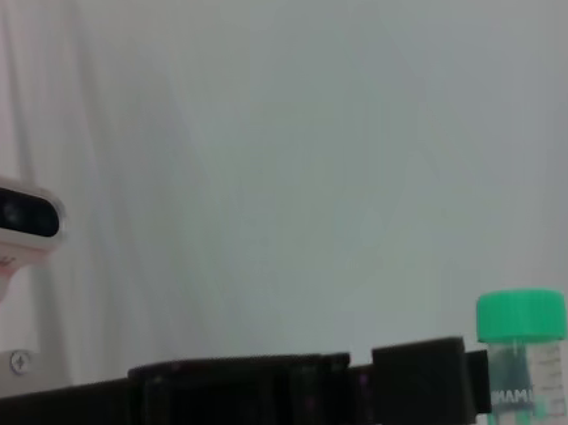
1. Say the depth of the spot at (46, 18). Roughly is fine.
1.37 m
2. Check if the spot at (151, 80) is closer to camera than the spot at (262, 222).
no
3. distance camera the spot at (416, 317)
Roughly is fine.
0.68 m
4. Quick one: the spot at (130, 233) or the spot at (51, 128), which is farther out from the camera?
the spot at (51, 128)
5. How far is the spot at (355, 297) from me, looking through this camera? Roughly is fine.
0.74 m
